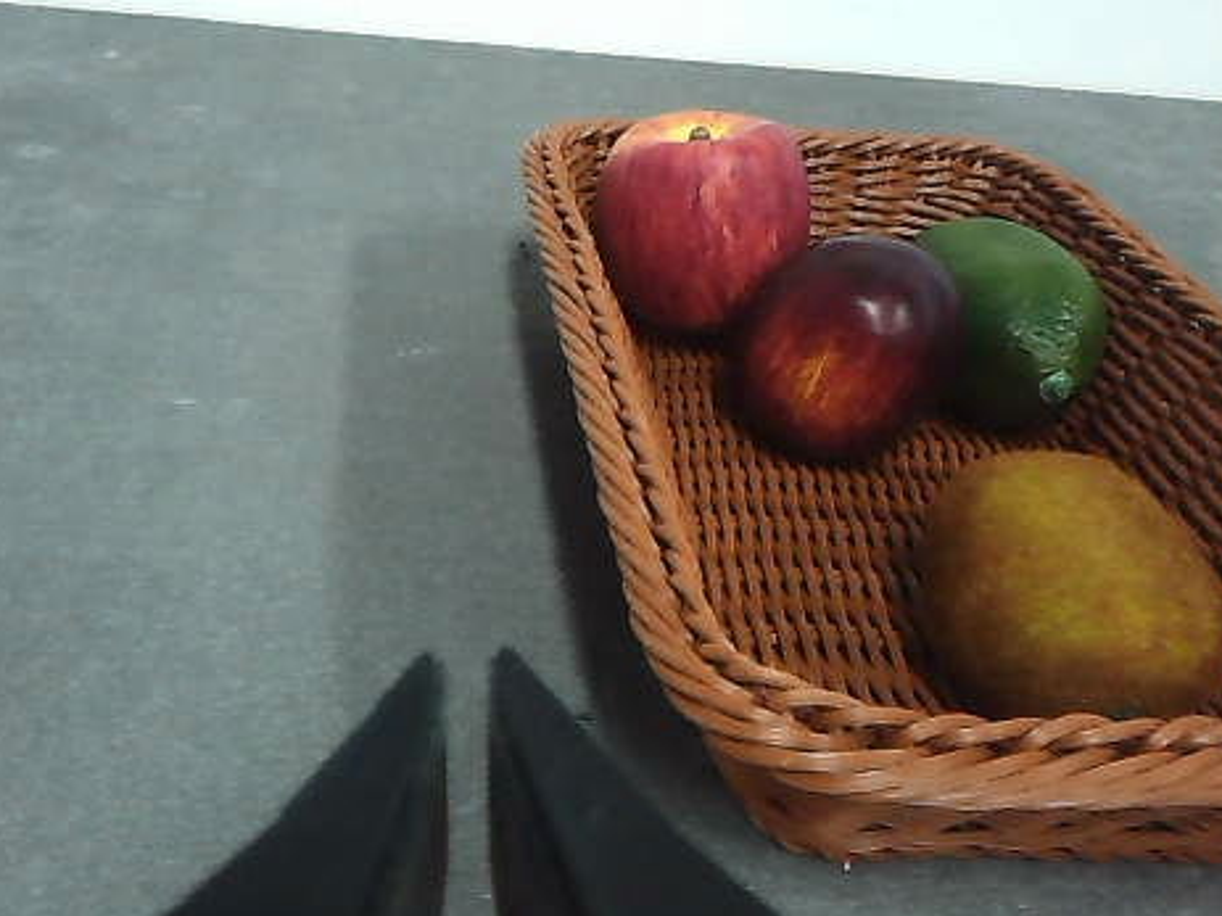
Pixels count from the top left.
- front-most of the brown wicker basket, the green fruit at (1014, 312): brown wicker basket
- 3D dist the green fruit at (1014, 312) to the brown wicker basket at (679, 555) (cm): 17.4
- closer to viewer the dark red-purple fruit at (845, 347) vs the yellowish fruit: yellowish fruit
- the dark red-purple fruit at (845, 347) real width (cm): 6.7
